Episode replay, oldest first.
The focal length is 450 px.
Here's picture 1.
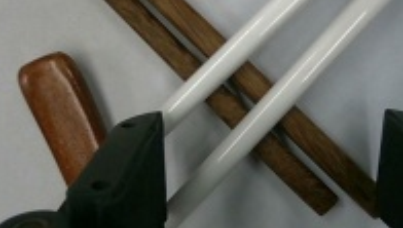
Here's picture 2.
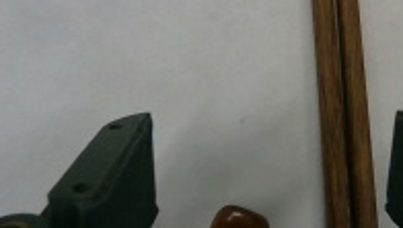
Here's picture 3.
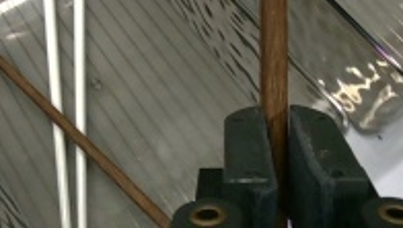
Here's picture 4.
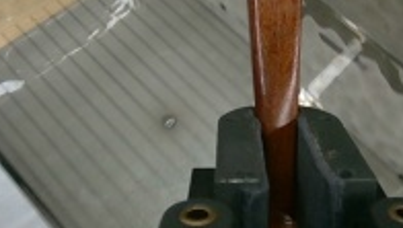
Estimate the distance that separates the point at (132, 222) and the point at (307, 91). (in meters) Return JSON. {"result_m": 0.128}
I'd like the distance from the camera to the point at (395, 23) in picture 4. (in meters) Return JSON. {"result_m": 0.241}
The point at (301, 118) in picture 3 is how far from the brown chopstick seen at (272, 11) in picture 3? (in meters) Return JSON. {"result_m": 0.023}
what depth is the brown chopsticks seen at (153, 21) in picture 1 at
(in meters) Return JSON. {"result_m": 0.114}
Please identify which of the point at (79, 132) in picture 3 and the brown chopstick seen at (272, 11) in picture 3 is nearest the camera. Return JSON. {"result": "brown chopstick seen at (272, 11) in picture 3"}
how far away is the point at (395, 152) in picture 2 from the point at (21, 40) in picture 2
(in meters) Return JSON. {"result_m": 0.104}
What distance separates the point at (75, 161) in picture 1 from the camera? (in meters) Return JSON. {"result_m": 0.119}
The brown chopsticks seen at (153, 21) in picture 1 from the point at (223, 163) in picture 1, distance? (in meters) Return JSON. {"result_m": 0.040}
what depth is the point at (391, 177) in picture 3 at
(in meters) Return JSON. {"result_m": 0.257}
